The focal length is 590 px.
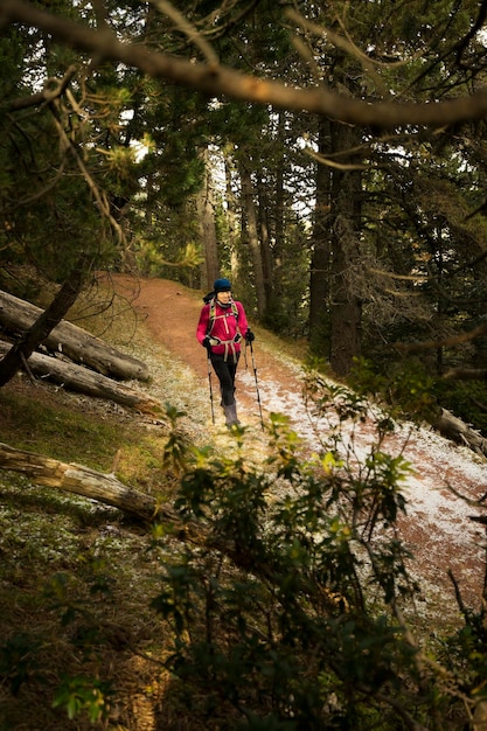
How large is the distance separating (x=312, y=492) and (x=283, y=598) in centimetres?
55

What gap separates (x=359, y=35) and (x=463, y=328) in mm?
9592

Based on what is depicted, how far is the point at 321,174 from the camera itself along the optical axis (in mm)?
19312

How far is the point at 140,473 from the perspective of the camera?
7.65 metres

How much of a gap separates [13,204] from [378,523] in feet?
24.0

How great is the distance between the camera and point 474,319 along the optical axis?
54.3ft

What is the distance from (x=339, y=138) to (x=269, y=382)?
6.21 m

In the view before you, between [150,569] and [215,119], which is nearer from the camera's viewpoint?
[150,569]

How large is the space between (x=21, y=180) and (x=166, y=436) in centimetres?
660

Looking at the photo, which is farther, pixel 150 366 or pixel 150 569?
pixel 150 366

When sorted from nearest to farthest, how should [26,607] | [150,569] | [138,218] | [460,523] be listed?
[26,607] → [150,569] → [138,218] → [460,523]

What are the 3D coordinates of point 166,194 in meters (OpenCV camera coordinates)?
(-0.87, -1.93, 6.61)

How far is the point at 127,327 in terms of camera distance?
1773cm

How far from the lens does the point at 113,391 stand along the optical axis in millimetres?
11102

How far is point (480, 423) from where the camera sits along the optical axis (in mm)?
15242

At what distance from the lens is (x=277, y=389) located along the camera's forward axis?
1405cm

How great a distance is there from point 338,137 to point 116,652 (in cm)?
1327

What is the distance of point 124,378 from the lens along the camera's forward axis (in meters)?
13.0

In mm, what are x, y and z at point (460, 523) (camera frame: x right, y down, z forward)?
(3412, 2485, 9211)

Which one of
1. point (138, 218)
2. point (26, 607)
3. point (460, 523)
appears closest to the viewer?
point (26, 607)

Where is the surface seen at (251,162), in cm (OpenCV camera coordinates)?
(26, -654, 1894)

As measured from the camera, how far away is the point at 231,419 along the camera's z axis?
400 inches

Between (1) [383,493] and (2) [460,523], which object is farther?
(2) [460,523]
